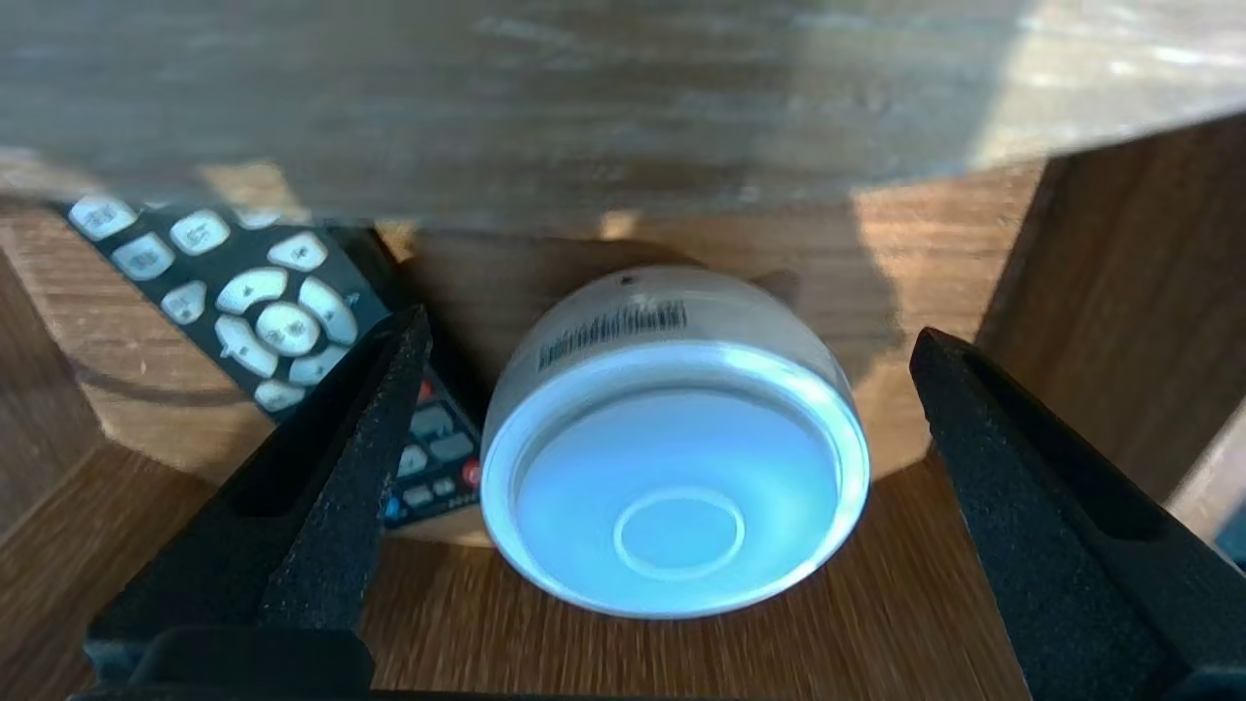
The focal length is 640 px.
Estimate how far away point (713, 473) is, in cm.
11.7
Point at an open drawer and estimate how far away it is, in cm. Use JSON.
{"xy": [925, 605], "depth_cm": 16.5}
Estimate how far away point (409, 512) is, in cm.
18.4
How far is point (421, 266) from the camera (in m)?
0.157
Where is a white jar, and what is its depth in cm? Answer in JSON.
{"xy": [672, 487], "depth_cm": 11.9}
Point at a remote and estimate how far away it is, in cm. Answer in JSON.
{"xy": [264, 321], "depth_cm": 14.4}
